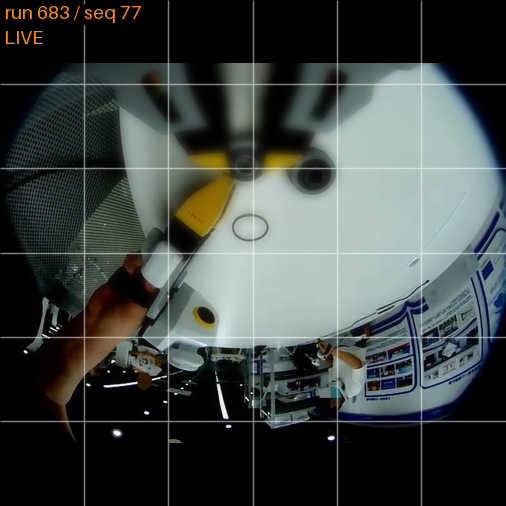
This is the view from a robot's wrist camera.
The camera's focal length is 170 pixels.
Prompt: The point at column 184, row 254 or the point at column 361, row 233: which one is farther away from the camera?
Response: point at column 361, row 233

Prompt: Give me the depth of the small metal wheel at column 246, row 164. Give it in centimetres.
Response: 12.3

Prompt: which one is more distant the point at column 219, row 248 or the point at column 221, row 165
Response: point at column 219, row 248

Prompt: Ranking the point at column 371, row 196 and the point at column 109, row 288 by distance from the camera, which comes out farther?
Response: point at column 371, row 196

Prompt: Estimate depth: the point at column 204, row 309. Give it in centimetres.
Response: 17.1

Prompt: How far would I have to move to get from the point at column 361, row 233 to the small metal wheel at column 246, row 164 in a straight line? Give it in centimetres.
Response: 19.3

